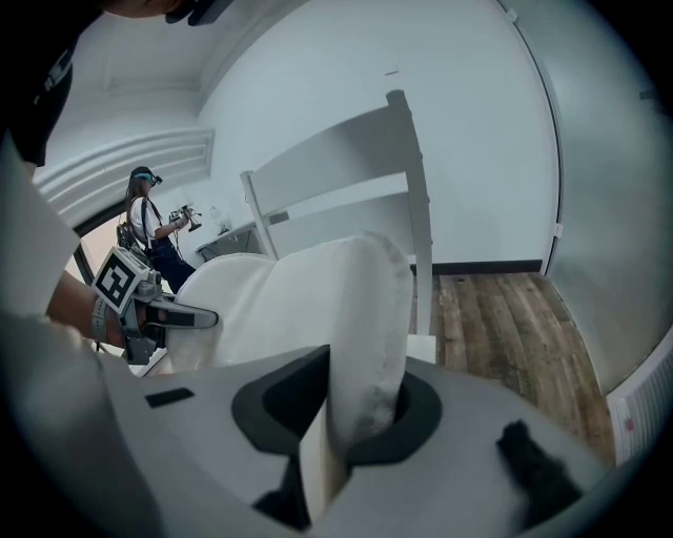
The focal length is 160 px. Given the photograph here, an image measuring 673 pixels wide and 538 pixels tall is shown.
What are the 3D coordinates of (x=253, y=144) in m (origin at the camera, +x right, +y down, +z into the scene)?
(-0.841, -1.237, 1.243)

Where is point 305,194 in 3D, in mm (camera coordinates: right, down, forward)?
(-62, -139, 283)

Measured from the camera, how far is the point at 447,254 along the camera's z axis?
1053 millimetres

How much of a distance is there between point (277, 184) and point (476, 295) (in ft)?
3.956

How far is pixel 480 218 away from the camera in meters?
0.815

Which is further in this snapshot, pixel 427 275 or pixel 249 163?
pixel 249 163

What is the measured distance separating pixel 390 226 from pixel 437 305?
35.39 inches

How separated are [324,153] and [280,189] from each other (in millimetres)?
120

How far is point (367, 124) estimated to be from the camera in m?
0.189

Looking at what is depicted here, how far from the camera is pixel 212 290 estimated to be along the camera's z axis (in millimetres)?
218

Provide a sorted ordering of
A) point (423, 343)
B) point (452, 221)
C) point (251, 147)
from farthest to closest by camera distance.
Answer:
point (251, 147)
point (452, 221)
point (423, 343)

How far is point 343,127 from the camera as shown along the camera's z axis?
0.204 m

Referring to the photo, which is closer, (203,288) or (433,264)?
(203,288)

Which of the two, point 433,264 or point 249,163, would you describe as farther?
point 249,163

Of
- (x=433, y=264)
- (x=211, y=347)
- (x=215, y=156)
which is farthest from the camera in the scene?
(x=215, y=156)

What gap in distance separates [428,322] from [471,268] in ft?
3.551

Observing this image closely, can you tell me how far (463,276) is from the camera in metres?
1.021

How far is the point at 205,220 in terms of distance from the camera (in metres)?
1.853

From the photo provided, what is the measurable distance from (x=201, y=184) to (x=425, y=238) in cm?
284.9

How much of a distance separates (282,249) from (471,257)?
4.168ft

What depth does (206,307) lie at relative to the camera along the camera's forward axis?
0.208 meters

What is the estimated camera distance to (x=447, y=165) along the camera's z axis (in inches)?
29.76

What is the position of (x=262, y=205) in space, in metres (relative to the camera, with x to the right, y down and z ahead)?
(-0.176, -0.145, 0.335)
